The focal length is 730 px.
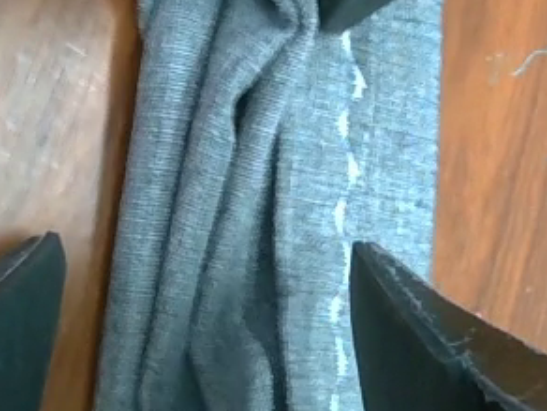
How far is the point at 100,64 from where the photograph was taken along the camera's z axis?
158 millimetres

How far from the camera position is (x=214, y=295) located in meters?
0.16

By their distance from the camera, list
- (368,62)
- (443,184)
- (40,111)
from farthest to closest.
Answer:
(443,184) → (368,62) → (40,111)

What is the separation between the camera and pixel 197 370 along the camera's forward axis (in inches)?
6.29

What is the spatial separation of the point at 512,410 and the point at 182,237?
9.6 cm

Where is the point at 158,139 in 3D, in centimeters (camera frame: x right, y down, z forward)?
(-2.5, -1.4, 15.7)

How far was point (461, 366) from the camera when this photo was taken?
87mm

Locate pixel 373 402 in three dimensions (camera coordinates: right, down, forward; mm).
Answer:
(17, 33, 127)

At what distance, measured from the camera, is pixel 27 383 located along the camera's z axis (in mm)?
127

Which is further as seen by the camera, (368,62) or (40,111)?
(368,62)

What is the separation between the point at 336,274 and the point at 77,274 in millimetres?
60

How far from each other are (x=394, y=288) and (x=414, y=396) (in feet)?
0.07

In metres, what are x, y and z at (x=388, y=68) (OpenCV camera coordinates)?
(0.029, -0.035, 0.187)

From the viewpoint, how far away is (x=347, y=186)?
7.09 inches

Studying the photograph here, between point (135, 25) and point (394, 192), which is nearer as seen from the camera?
point (135, 25)

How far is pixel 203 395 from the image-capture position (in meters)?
0.16

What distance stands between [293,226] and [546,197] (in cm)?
14.0

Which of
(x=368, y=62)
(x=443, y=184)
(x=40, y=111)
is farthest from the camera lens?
(x=443, y=184)

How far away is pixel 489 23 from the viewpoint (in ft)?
0.81

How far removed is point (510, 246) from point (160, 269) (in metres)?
0.15

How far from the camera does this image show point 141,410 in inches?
6.12

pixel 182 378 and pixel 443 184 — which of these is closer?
pixel 182 378
